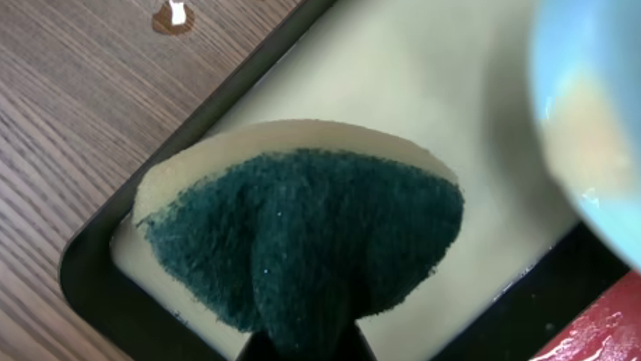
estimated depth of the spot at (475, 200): 236 millimeters.
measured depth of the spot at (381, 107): 222 millimeters.
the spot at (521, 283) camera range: 242 millimeters.
